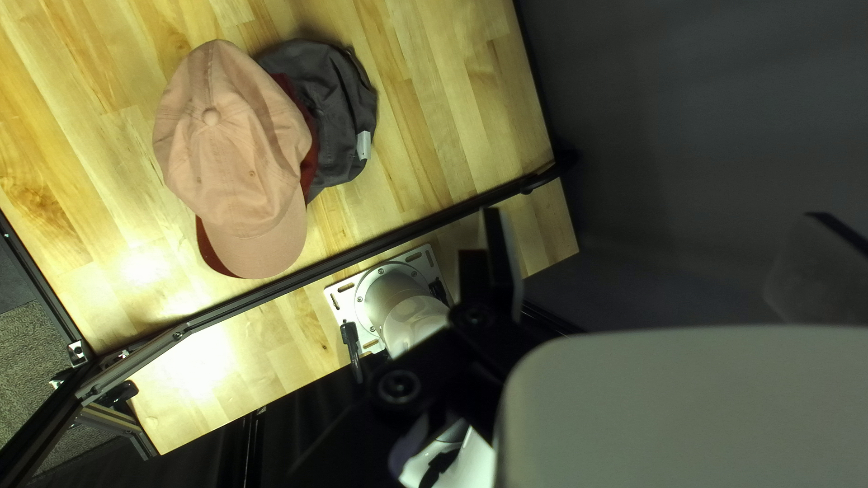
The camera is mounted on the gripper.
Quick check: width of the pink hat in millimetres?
~167 mm

